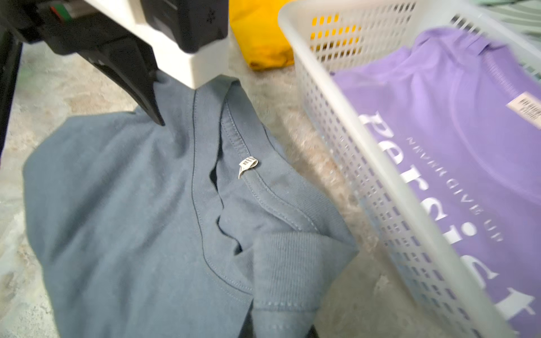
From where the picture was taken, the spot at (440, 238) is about 10.3 cm away.
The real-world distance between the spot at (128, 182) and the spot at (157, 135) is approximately 5.3 cm.
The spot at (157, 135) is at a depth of 20.4 cm.
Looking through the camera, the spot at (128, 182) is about 18.8 cm away.
